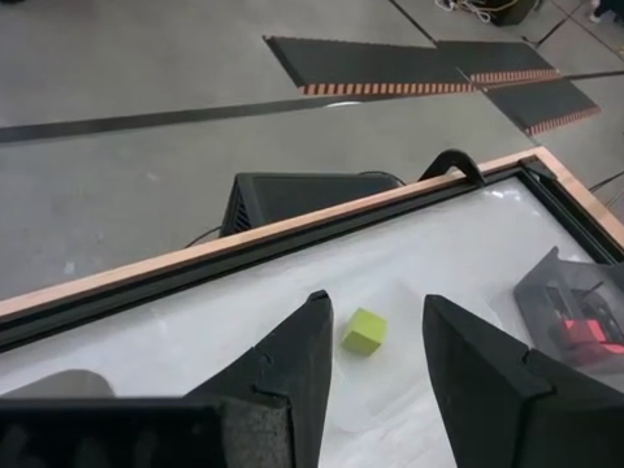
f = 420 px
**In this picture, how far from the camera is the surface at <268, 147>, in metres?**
1.807 metres

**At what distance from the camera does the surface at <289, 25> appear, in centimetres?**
250.5 centimetres

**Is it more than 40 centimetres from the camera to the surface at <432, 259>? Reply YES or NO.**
YES

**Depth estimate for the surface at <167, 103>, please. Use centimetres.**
178.3 centimetres

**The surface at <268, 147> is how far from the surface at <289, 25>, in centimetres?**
111.4 centimetres

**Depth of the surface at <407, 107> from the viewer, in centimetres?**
237.5 centimetres

